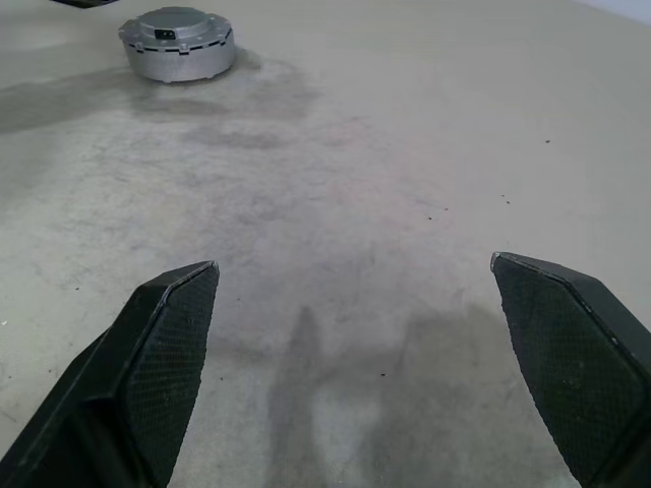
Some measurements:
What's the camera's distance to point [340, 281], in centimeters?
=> 19 centimeters
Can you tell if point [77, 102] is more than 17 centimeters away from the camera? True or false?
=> true
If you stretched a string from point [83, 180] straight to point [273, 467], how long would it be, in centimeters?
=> 20 centimeters
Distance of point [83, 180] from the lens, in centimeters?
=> 24 centimeters
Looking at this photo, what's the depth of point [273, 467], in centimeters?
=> 14 centimeters
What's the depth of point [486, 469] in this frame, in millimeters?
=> 138 millimeters
